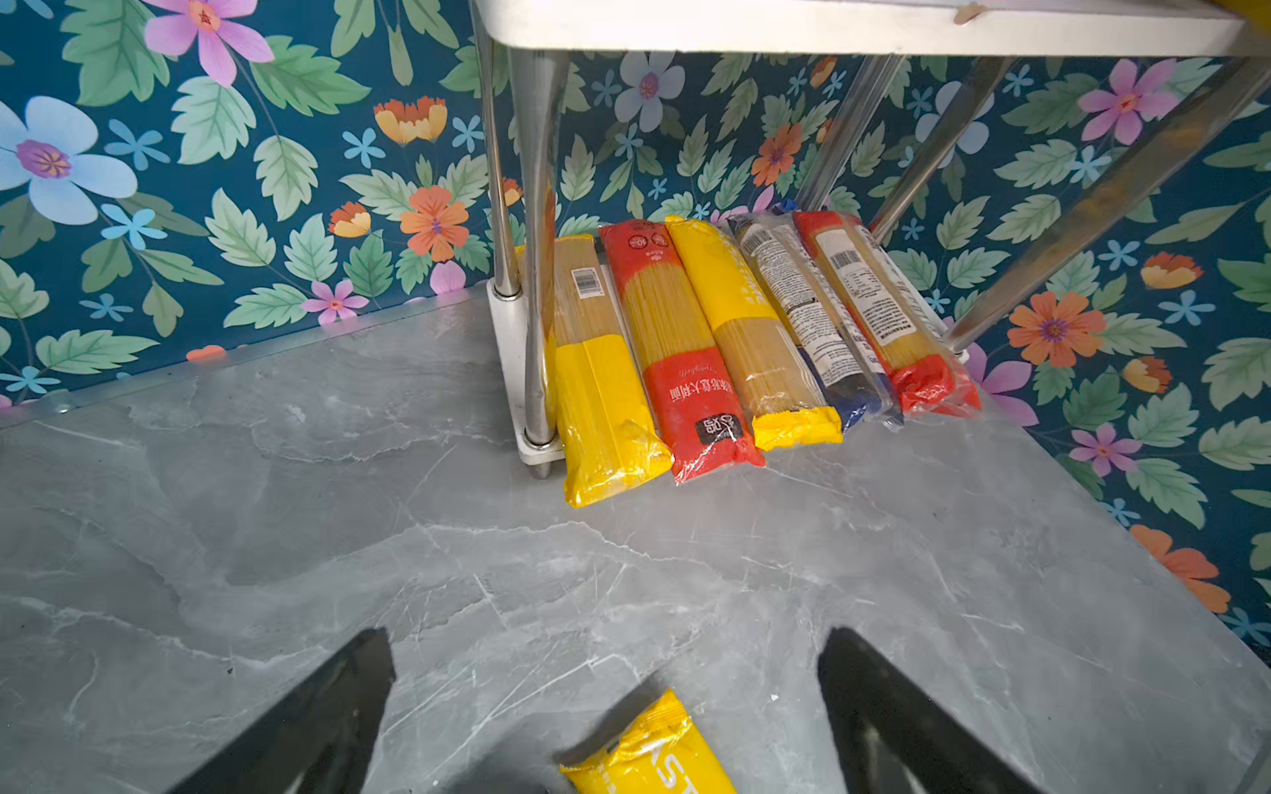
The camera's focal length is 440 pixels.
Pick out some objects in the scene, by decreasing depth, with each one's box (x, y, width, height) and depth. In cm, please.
1. red pasta package: [794, 211, 184, 205]; 41.7 cm
2. red pasta package: [840, 213, 142, 205]; 41.3 cm
3. dark blue pasta package: [728, 213, 174, 216]; 40.6 cm
4. yellow pasta package: [666, 216, 176, 235]; 38.2 cm
5. red pasta package: [600, 220, 165, 262]; 36.6 cm
6. yellow pasta package: [553, 235, 119, 272]; 33.9 cm
7. yellow pasta package: [561, 690, 175, 104]; 30.1 cm

